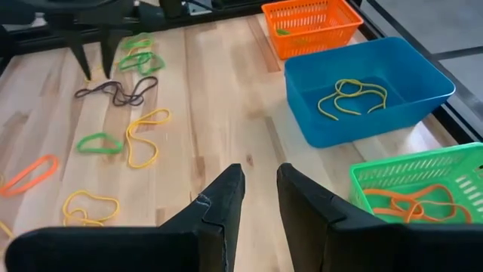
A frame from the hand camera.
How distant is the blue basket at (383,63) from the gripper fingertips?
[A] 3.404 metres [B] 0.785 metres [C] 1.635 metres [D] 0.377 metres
[D] 0.377 metres
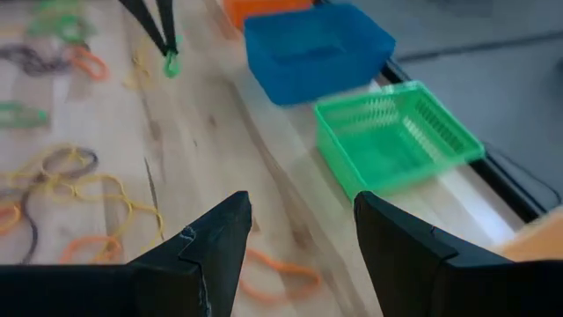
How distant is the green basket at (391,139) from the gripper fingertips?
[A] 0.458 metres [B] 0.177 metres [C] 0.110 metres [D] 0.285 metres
[D] 0.285 metres
